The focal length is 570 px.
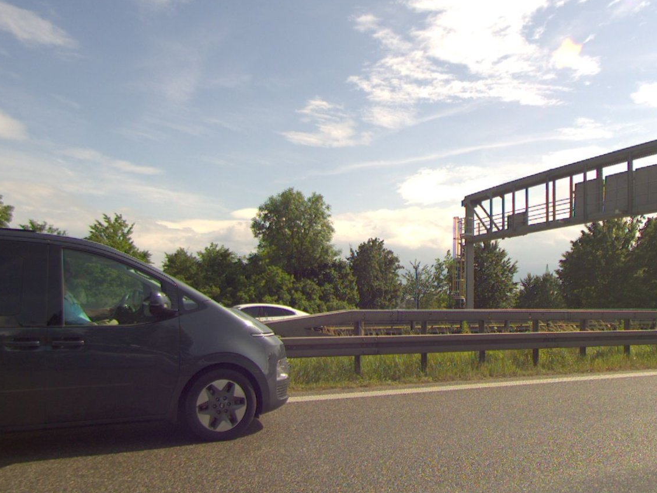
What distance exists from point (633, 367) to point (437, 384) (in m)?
4.72

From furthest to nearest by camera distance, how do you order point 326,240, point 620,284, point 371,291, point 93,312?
point 371,291, point 620,284, point 326,240, point 93,312

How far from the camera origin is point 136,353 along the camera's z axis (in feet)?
17.7

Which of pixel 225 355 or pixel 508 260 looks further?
pixel 508 260

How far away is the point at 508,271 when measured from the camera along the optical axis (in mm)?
52737

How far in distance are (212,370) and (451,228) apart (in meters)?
32.1

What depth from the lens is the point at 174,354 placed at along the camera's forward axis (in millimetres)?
5486

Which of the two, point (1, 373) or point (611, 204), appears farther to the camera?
point (611, 204)

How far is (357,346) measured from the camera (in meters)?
9.41

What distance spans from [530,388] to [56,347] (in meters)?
6.47

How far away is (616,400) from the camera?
7.40 metres

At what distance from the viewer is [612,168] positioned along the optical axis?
27.1 m

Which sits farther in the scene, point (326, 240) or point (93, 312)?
point (326, 240)

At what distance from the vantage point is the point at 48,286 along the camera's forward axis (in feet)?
16.9

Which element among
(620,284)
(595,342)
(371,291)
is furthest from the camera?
(371,291)

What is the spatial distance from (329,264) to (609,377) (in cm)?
2909

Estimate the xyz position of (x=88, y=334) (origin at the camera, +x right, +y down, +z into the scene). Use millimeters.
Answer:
(-2138, 768, 5242)

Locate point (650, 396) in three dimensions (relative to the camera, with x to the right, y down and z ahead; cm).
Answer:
(447, 200, 762)

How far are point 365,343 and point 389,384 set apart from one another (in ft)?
3.56

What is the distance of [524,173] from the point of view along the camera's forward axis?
31.5 m

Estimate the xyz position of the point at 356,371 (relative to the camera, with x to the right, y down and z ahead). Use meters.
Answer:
(0.50, 2.07, 9.82)

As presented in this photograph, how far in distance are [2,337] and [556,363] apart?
30.8 ft

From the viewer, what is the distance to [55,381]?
5.05 metres
